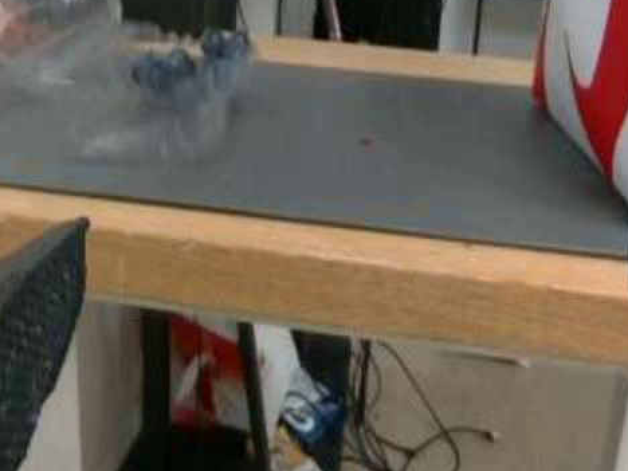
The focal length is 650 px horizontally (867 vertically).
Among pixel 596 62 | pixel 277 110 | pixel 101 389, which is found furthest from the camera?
pixel 101 389

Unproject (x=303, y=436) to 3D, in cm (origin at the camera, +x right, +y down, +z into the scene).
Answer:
(-2.2, 31.6, 136.9)

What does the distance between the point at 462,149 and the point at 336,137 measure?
0.253 feet

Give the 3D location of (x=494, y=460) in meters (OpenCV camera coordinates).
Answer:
(0.419, 0.394, 1.530)

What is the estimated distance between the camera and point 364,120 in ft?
1.487

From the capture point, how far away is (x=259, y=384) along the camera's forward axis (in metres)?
1.247

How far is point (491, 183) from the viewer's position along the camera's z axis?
1.111 ft

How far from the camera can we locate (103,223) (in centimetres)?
25.5

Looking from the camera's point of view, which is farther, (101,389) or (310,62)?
(101,389)

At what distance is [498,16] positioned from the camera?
2.811 metres

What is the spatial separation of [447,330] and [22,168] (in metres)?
0.201

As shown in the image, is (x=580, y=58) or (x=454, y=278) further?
(x=580, y=58)

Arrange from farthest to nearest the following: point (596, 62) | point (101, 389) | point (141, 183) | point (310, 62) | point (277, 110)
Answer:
1. point (101, 389)
2. point (310, 62)
3. point (277, 110)
4. point (596, 62)
5. point (141, 183)

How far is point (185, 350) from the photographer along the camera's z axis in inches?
53.87

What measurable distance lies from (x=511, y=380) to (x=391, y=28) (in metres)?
0.877

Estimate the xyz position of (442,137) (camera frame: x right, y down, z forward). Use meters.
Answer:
(0.083, -0.048, 0.423)

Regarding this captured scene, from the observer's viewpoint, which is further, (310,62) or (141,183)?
(310,62)

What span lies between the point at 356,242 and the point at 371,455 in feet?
4.247

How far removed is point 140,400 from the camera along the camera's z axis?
1.342 meters

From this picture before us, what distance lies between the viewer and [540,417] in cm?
167.6

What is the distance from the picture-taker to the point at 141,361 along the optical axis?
1324mm

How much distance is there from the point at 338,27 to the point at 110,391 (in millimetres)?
1829

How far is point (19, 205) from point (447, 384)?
1603 mm
